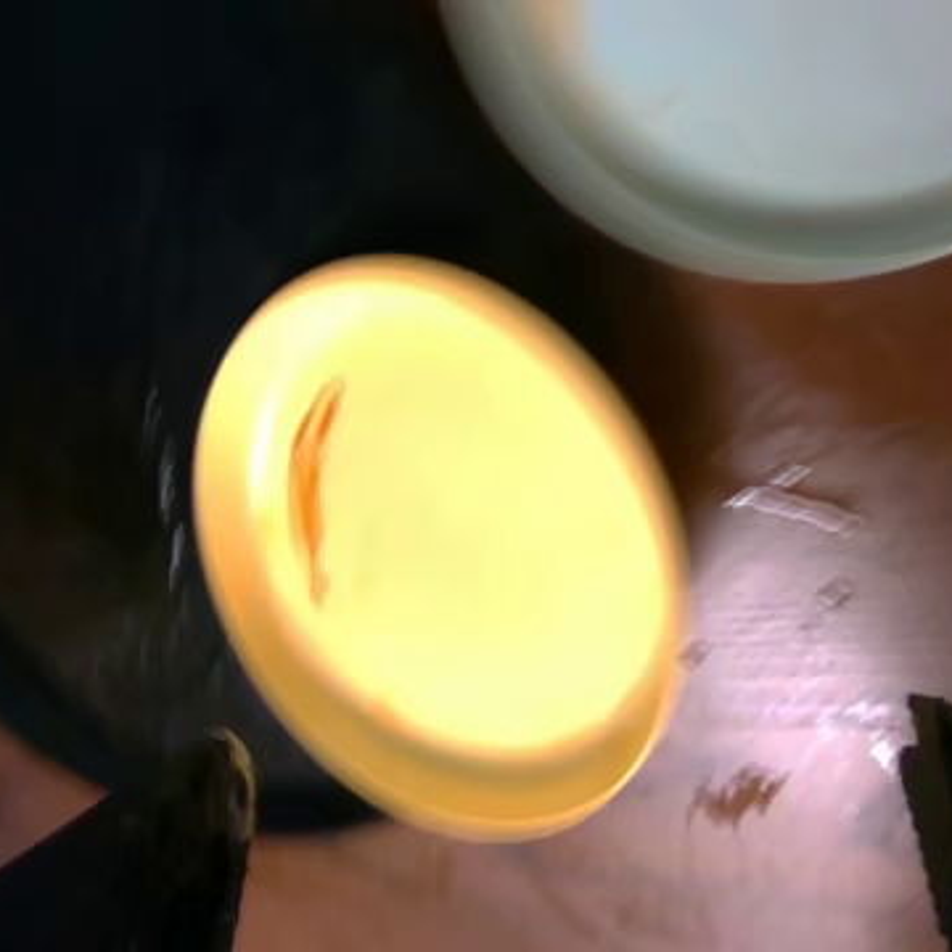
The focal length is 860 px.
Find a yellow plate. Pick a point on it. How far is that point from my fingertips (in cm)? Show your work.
Where the fingertips would meet: pixel (553, 787), depth ~ 9.5 cm
Yellow plate: pixel (442, 551), depth ~ 30.1 cm
Forward = object depth - fingertip depth = 30.1 - 9.5 = 20.6 cm
Right of the fingertips ~ -3.9 cm
Down from the fingertips ~ -0.7 cm
Distance = sqrt(forward**2 + right**2 + down**2) = sqrt(20.6**2 + (-3.9)**2 + (-0.7)**2) = 21.0 cm
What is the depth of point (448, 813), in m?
0.33
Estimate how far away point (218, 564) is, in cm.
32.4
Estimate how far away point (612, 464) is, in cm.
26.9
